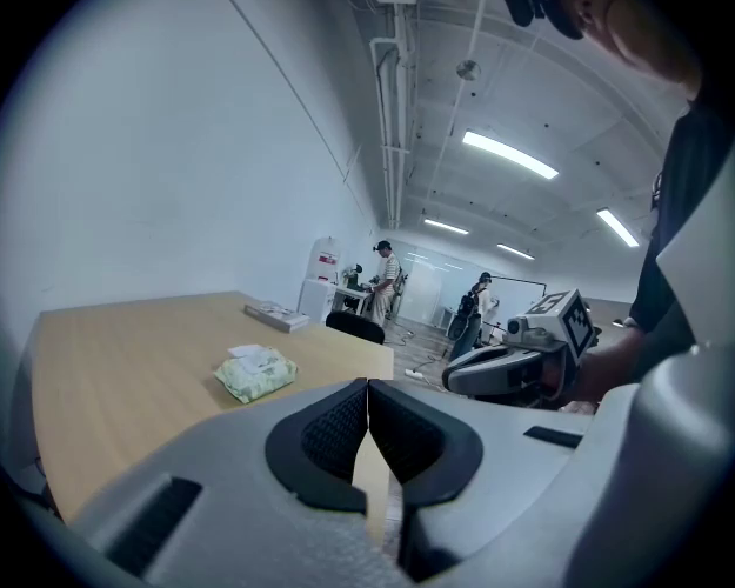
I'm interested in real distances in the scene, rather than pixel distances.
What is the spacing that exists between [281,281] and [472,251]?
15.497ft

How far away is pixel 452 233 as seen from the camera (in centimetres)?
439.4

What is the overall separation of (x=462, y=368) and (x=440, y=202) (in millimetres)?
5154

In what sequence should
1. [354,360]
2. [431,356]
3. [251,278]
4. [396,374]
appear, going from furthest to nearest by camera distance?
[431,356], [396,374], [251,278], [354,360]

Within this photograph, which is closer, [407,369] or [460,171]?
[407,369]

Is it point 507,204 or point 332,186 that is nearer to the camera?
point 332,186

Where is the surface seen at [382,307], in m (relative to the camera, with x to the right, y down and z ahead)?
(0.255, 0.226, 2.941)

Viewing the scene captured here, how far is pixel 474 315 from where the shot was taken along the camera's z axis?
2.782 meters

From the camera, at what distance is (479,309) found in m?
2.758

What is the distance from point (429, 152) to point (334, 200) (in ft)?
8.292

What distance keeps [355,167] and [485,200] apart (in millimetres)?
3540

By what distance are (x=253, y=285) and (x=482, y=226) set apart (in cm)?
546.8

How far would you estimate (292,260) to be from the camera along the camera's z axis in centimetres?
152.6

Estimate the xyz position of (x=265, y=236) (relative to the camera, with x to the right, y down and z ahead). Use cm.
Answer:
(-71.3, -39.7, 110.3)

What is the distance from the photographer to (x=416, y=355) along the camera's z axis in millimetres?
2826

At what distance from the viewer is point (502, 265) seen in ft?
13.843

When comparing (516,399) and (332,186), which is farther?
(332,186)

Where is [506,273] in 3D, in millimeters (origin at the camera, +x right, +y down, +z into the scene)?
(3873, -563, 4208)

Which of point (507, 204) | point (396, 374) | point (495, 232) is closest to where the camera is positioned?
point (396, 374)

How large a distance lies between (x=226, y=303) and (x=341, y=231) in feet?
6.448

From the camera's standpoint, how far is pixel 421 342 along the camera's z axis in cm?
353.2

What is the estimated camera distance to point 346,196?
221.7 centimetres

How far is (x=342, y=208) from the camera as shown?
7.319 feet
